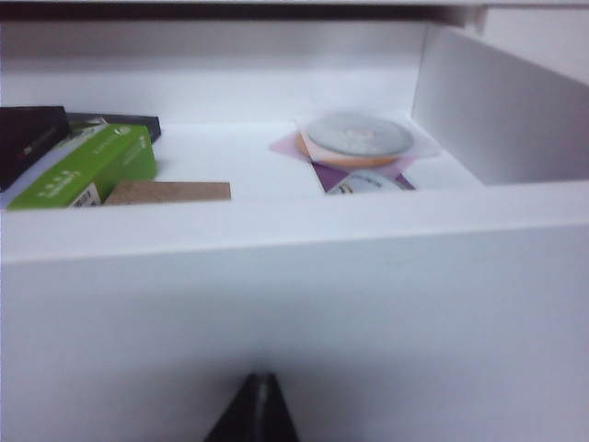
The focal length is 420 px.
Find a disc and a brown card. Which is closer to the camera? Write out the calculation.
Disc: at (359, 137), depth ≈ 47.5 cm
Brown card: at (167, 192), depth ≈ 29.0 cm
Compare the depths: 29.0 < 47.5
Closer: brown card
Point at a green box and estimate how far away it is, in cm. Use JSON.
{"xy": [93, 166], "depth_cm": 28.2}
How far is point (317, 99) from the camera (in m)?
0.51
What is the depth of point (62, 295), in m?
0.08
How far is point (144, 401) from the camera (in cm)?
9.8
